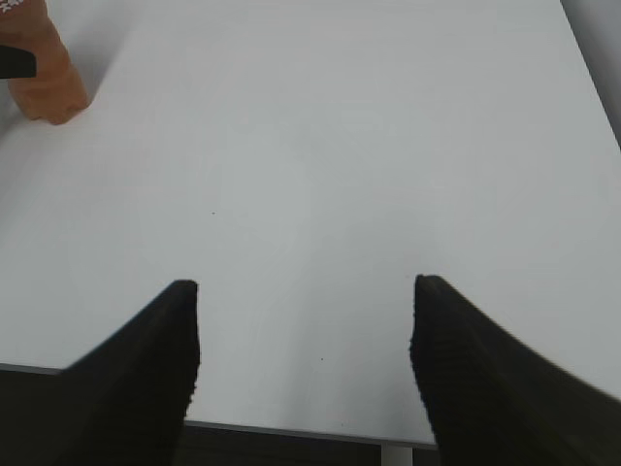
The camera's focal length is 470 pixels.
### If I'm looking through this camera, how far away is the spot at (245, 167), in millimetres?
436 millimetres

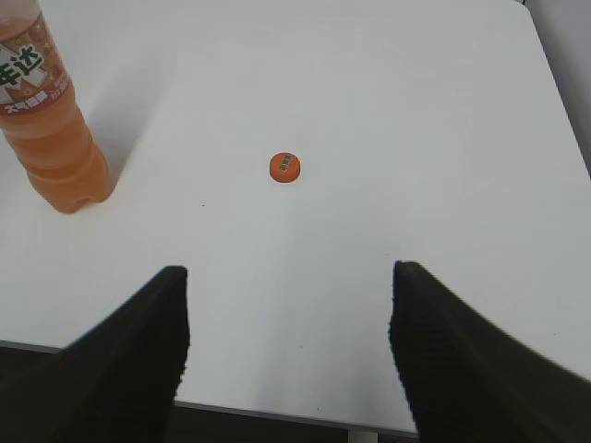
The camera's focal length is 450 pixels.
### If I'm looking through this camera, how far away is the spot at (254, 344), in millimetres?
336 millimetres

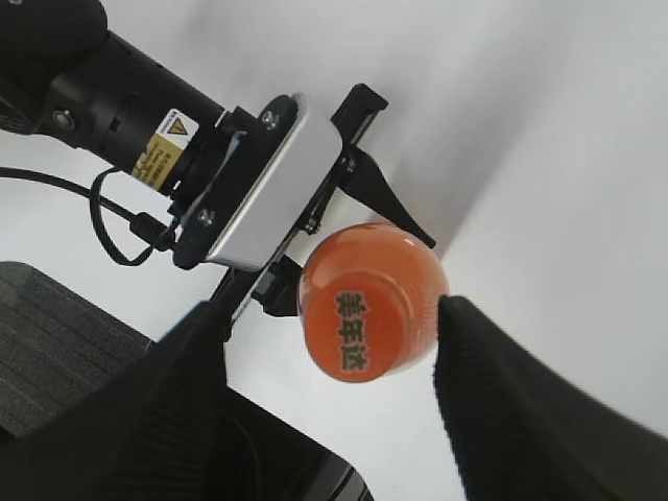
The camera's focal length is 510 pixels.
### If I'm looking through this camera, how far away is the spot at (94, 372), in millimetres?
1228 millimetres

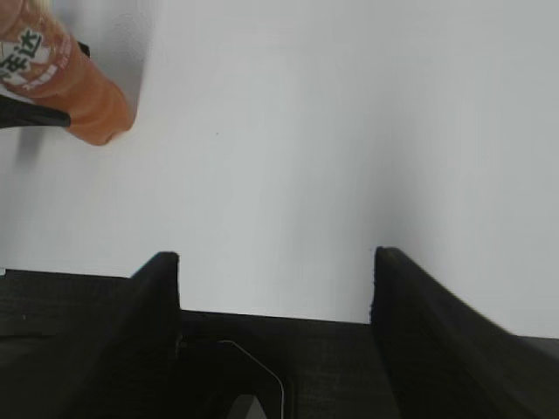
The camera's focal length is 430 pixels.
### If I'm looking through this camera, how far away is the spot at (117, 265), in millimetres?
389 millimetres

